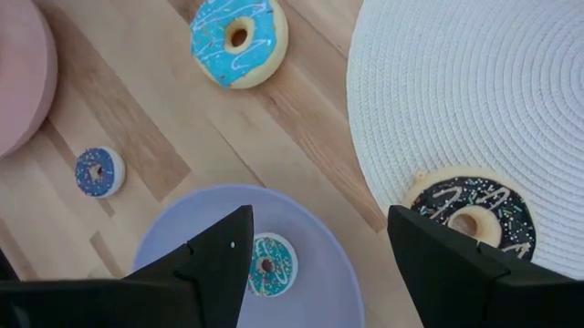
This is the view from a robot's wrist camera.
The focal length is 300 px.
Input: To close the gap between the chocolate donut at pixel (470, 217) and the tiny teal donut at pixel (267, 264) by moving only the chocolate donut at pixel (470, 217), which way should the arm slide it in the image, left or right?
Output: Left.
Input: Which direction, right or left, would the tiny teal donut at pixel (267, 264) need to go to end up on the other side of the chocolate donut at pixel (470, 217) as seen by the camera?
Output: Right.
